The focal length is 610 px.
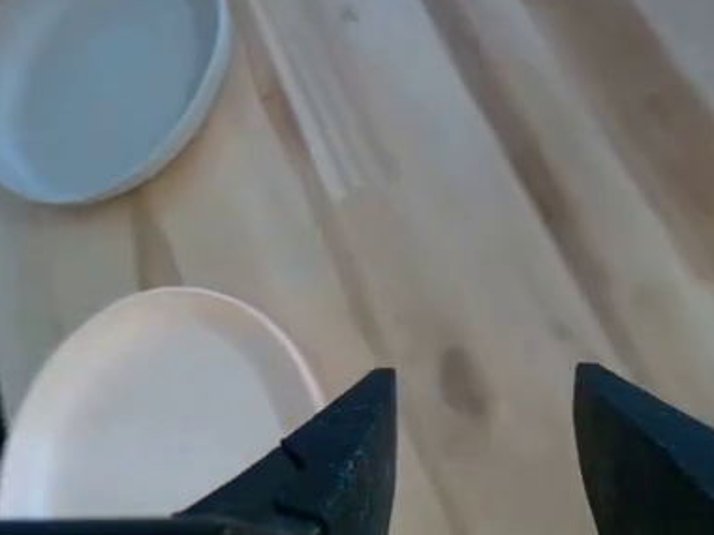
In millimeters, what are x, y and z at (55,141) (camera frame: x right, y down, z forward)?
(-191, -80, 416)

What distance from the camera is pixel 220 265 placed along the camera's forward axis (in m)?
0.34

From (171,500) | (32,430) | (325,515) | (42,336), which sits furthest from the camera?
(42,336)

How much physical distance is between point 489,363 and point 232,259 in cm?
15.0

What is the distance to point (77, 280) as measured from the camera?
0.38 metres

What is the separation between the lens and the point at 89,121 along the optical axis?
1.337ft

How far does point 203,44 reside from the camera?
1.264 ft

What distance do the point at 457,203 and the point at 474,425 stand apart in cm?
10.4

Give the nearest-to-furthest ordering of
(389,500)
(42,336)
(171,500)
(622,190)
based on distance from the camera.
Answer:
(389,500)
(622,190)
(171,500)
(42,336)

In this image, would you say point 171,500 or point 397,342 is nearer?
point 397,342

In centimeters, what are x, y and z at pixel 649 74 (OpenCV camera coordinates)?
(13.4, -8.9, 26.9)

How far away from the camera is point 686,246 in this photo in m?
0.24

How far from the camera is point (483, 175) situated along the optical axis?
0.948 feet

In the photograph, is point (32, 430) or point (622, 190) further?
point (32, 430)

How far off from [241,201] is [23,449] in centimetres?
17.2

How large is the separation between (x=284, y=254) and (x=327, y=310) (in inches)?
1.60

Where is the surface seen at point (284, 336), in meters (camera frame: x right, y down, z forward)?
(-0.033, 0.033, 0.297)

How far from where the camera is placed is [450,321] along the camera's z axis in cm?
27.7

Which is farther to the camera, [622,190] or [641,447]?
[622,190]

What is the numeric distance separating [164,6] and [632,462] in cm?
41.6

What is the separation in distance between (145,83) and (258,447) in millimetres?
238

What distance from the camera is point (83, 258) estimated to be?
0.38 m

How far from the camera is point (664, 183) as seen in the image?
25.3 cm
